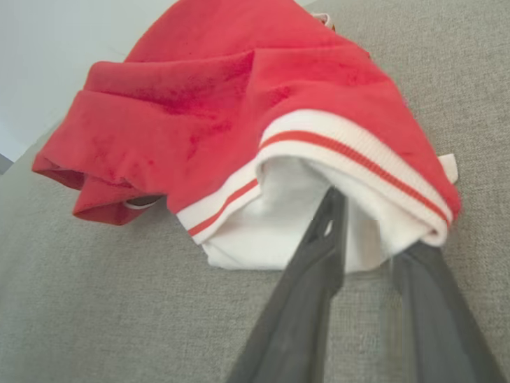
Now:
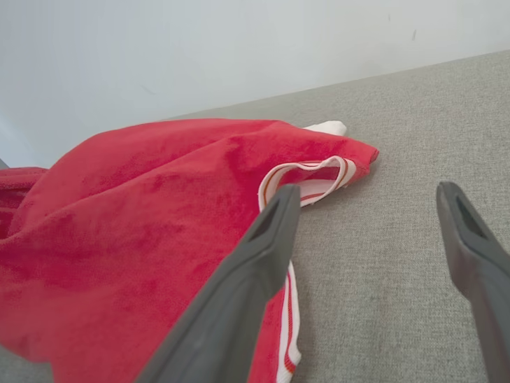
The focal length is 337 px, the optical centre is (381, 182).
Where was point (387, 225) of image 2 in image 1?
hidden
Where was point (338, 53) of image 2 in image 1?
out of view
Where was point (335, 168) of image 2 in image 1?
moved
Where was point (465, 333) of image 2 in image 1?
hidden
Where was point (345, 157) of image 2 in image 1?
moved
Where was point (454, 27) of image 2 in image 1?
out of view
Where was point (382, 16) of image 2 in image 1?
out of view
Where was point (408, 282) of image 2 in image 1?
hidden
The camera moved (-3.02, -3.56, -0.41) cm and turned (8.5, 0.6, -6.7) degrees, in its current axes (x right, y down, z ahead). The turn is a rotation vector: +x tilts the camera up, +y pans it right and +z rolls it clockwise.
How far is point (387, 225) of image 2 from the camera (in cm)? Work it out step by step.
In image 1: hidden, so can't triangulate
Estimated depth ≈ 20.3 cm
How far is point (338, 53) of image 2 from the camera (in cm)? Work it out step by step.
In image 1: out of view, so can't triangulate
Estimated depth ≈ 58.1 cm
